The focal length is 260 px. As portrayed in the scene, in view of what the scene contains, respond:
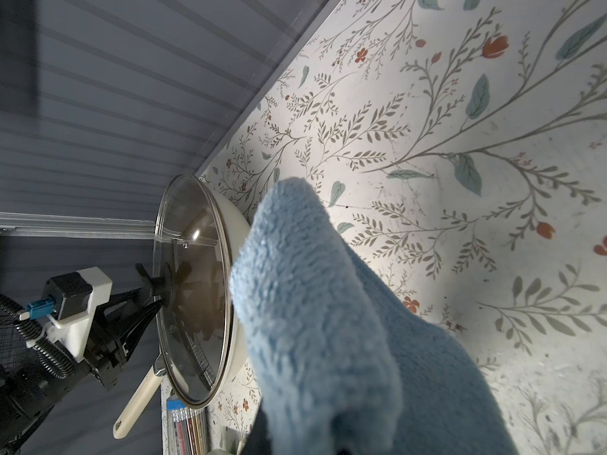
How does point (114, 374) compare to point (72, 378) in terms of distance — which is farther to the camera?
point (114, 374)

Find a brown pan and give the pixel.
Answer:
(240, 223)

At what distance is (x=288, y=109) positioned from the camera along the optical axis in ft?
1.20

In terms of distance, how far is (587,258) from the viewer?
0.514 ft

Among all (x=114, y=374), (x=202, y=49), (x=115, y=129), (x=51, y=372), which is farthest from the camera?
(x=115, y=129)

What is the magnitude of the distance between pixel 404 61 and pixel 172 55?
32.5 centimetres

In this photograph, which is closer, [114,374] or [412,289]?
[412,289]

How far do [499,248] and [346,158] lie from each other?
16.2cm

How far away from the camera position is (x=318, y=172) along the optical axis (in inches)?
12.60

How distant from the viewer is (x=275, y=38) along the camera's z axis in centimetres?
37.3

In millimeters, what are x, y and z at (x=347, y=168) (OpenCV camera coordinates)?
(49, -62, 286)

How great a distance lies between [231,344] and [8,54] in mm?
446

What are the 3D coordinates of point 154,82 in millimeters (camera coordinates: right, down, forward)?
(-237, -216, 398)

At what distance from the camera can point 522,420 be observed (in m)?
0.17

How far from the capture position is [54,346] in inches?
10.06

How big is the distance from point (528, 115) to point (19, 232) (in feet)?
3.40

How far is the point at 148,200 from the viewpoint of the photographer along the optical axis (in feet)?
2.42

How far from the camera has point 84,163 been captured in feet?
1.76
